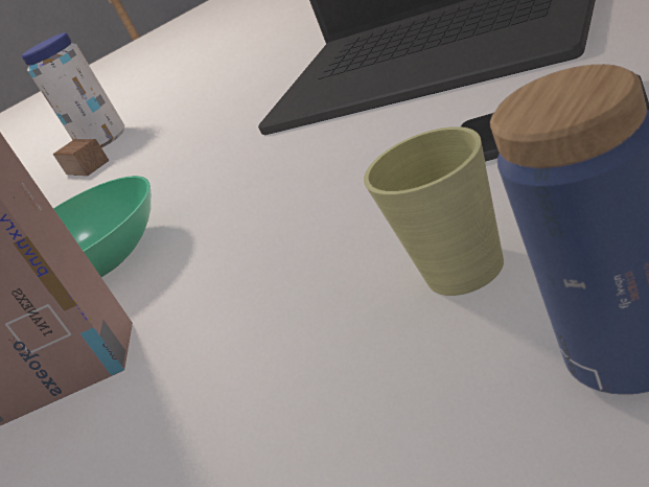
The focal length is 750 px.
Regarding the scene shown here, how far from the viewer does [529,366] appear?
375 millimetres

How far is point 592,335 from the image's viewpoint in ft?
1.039

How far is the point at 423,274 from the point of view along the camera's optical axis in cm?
45.0

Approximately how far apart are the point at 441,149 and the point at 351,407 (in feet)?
0.534

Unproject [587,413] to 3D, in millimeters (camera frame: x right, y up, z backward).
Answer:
(118, -76, -337)

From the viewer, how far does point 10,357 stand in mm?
515

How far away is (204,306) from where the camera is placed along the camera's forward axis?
0.561 m

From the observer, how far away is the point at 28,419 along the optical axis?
0.531 meters

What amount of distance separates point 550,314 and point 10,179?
1.146 ft

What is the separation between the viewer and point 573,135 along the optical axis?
0.267 m

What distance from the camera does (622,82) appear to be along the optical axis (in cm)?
28.0

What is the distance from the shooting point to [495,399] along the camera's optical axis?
0.366 metres

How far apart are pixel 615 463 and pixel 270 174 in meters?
0.474

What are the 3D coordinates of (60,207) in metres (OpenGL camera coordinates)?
(-0.268, 0.037, -0.760)

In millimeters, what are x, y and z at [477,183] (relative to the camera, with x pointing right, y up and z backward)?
(83, 33, -410)
